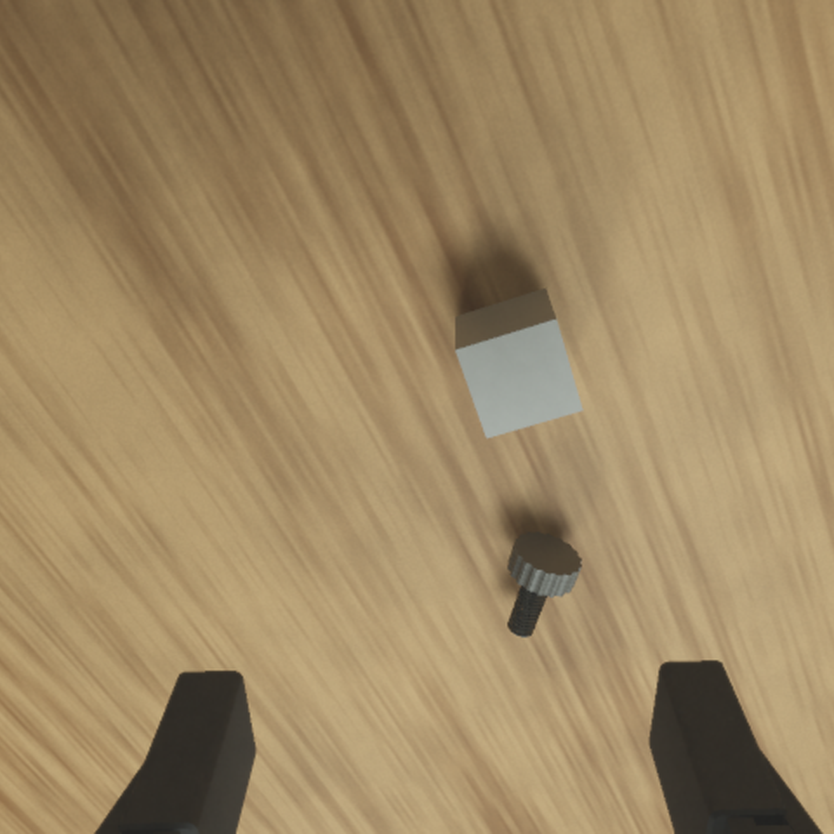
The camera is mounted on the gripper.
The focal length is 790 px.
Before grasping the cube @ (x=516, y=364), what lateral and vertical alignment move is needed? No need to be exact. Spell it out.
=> right by fifteen millimetres; up by thirty-two millimetres
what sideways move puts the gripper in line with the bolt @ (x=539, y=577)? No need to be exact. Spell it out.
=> right by twenty-four millimetres
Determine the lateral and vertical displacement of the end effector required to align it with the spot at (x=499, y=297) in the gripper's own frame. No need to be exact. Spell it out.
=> right by thirteen millimetres; up by thirty-nine millimetres
